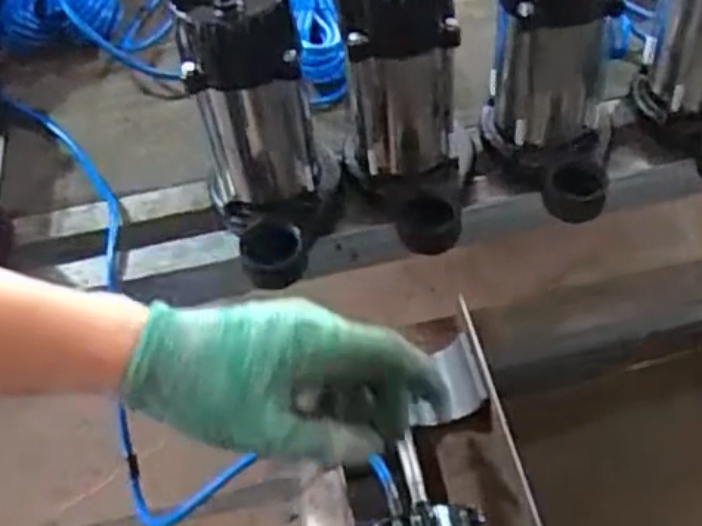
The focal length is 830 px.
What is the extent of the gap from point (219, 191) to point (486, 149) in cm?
25.9

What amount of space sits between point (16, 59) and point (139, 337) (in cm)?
66.4

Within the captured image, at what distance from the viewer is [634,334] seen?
0.73m

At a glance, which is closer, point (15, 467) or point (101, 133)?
point (101, 133)

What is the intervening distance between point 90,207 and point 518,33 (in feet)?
1.43

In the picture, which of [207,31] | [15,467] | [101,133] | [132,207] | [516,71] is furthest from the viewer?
[15,467]

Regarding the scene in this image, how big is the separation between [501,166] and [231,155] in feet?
0.84

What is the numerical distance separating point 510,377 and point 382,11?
353 millimetres

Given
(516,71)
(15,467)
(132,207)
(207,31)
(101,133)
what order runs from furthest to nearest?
(15,467)
(101,133)
(132,207)
(516,71)
(207,31)

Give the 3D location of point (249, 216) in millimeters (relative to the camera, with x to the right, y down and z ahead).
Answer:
(-92, -43, 761)

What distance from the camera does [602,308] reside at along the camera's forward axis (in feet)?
2.33

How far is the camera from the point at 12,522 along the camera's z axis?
147.7 cm

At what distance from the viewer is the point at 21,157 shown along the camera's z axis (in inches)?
34.62

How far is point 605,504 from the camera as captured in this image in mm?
781

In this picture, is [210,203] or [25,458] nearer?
[210,203]

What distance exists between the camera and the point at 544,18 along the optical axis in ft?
2.15

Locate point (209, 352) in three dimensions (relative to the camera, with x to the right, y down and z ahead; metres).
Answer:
(-0.071, 0.044, 0.431)

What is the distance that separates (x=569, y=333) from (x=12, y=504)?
1.12 m

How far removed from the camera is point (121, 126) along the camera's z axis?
938 mm

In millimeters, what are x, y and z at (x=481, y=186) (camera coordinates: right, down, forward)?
(125, -74, 793)

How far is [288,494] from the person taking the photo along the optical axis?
1364 millimetres

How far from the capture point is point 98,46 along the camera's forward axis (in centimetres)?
91.6

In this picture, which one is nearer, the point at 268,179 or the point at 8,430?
the point at 268,179
